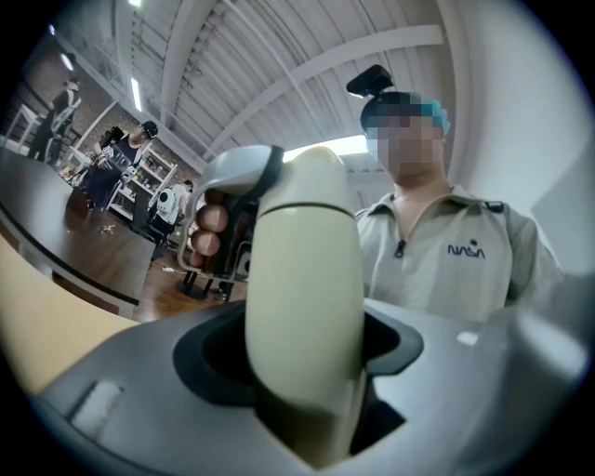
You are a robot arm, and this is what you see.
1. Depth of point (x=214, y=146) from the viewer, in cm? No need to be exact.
250
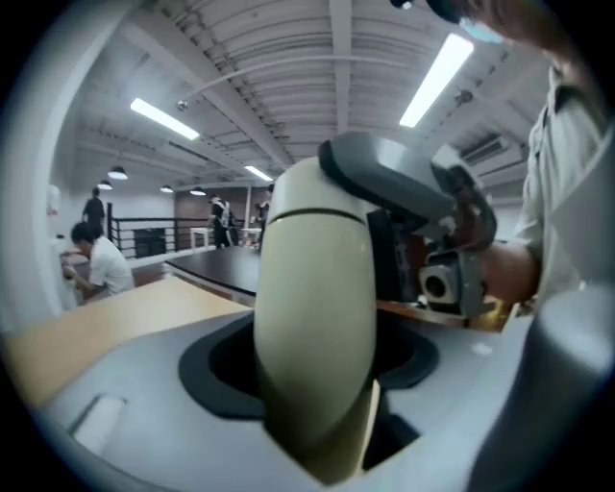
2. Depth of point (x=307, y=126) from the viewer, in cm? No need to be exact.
224
